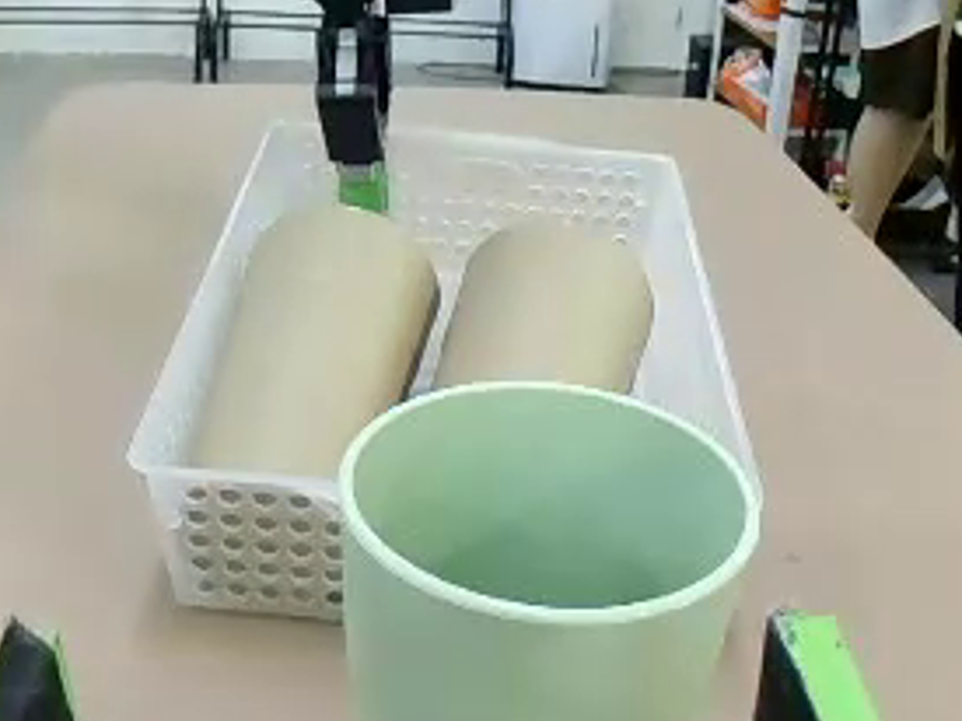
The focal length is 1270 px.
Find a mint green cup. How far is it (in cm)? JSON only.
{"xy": [547, 540], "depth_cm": 29.6}
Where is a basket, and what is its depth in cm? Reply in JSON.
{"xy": [253, 540], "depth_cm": 42.5}
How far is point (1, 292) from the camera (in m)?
0.693
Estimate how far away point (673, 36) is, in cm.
440.5
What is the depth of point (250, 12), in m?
4.339
